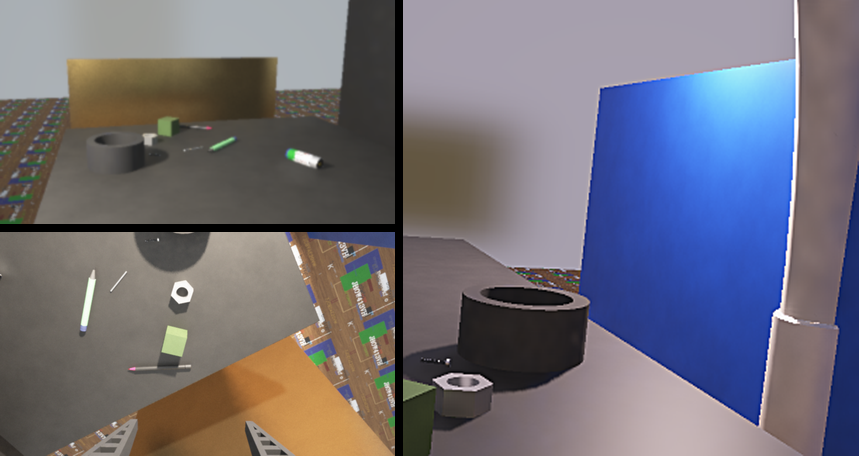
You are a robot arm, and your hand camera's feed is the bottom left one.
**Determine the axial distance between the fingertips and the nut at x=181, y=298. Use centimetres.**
Something like 30.3 centimetres.

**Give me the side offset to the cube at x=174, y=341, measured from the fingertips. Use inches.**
For the cube at x=174, y=341: 1.2 inches to the left.

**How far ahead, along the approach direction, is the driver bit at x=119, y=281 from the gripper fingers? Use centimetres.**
About 30.8 centimetres.

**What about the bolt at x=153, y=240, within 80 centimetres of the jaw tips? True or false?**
true

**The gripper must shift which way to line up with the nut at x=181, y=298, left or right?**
Should be left.

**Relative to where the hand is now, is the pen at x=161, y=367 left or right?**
I'd say left.

